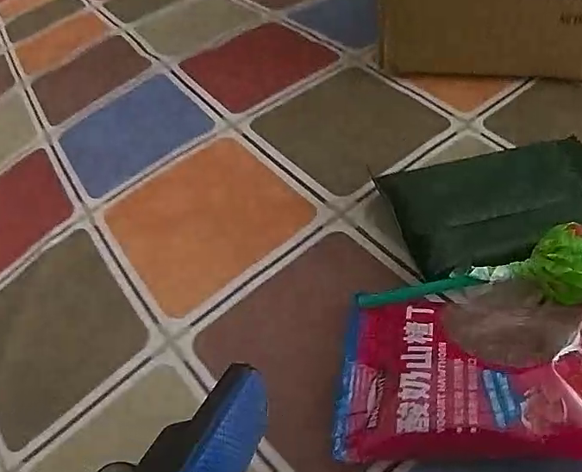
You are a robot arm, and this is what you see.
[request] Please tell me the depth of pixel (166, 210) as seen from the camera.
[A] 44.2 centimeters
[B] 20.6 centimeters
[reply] [B]
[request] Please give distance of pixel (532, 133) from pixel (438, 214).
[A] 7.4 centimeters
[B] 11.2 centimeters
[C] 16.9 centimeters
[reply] [A]
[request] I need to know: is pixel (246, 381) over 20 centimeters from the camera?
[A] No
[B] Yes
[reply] [A]
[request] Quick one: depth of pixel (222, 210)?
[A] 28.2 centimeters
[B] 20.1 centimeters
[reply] [B]
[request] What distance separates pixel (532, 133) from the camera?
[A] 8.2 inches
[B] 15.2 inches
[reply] [A]
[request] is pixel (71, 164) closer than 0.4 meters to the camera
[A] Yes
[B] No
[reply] [A]
